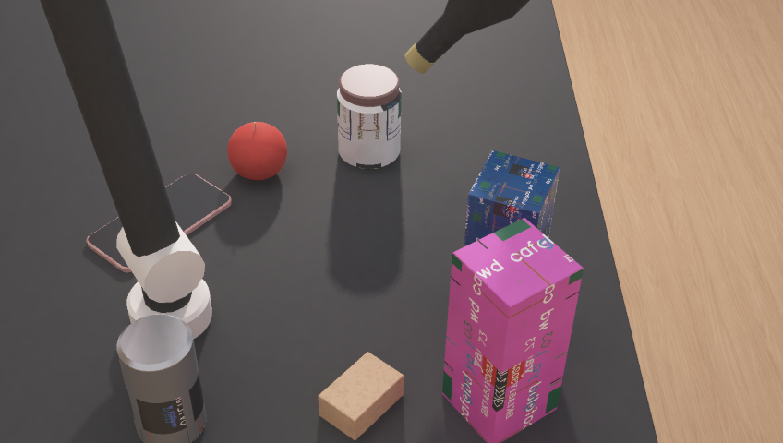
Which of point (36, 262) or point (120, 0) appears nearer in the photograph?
point (36, 262)

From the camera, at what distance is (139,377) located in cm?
91.3

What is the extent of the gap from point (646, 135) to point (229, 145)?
5.631 feet

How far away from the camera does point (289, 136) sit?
4.403 feet

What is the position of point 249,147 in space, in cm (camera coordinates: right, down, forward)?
(-16.5, -8.6, 123.2)

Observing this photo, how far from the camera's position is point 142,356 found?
0.912 meters

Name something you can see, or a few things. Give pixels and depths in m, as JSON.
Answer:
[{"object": "box", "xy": [361, 395], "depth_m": 0.998}, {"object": "can", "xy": [162, 379], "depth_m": 0.916}]

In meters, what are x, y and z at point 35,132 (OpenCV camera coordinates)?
(-0.451, -0.113, 1.341)

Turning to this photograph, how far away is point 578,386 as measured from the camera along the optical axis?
1.050 m

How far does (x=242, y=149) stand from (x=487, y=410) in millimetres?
451

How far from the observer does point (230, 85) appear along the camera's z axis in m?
1.422

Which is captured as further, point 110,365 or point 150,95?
point 150,95

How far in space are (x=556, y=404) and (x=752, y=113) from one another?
6.616 ft

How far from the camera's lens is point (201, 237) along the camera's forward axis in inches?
47.30

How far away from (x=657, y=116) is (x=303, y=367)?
1.951 meters

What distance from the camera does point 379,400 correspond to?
99.8 cm

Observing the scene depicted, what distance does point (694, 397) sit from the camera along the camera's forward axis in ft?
6.906

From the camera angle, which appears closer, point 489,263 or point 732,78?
point 489,263
